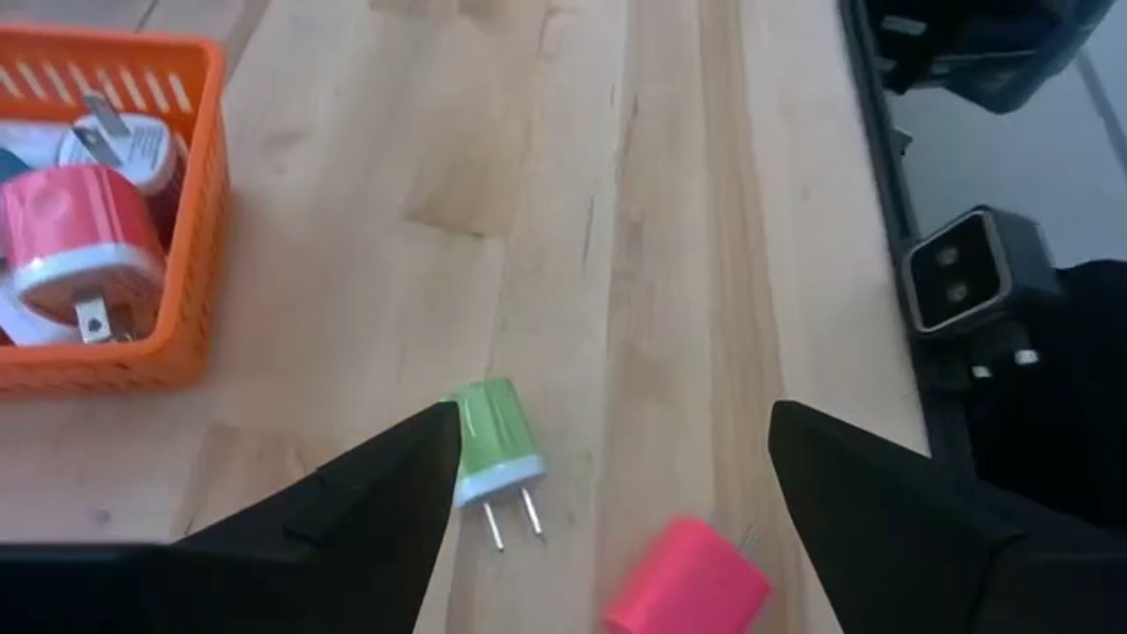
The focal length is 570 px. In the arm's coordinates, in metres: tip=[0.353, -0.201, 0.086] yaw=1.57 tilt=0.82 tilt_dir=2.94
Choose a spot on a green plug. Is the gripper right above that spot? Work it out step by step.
Green plug: pixel (492, 441)
Spot straight below the gripper: (538, 499)
Error right in the image ≈ -0.020 m
Error up in the image ≈ 0.012 m
Image right, in the arm's axes = (cos(yaw), sin(yaw)) = (cos(1.57), sin(1.57)) = (0.001, 1.000)
Image up, in the arm's axes = (-sin(yaw), cos(yaw)) = (-1.000, 0.001)
Move = error right · image right + error up · image up = -0.020 · (0.001, 1.000) + 0.012 · (-1.000, 0.001) = (-0.012, -0.020) m
Goal = tip + move = (0.353, -0.201) + (-0.012, -0.020) = (0.341, -0.221) m
Distance to move = √((-0.012)² + (-0.020)²) = 0.023 m
Lined up (within 0.02 m)? 0.023 ≥ 0.02, so no
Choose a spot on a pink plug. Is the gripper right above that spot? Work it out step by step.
Pink plug: pixel (691, 578)
Spot straight below the gripper: (538, 499)
Error right in the image ≈ 0.039 m
Error up in the image ≈ -0.026 m
Image right, in the arm's axes = (cos(yaw), sin(yaw)) = (cos(1.57), sin(1.57)) = (0.001, 1.000)
Image up, in the arm's axes = (-sin(yaw), cos(yaw)) = (-1.000, 0.001)
Move = error right · image right + error up · image up = 0.039 · (0.001, 1.000) + (-0.026) · (-1.000, 0.001) = (0.026, 0.039) m
Goal = tip + move = (0.353, -0.201) + (0.026, 0.039) = (0.379, -0.162) m
Distance to move = √(0.026² + 0.039²) = 0.047 m
Lined up (within 0.02 m)? 0.047 ≥ 0.02, so no
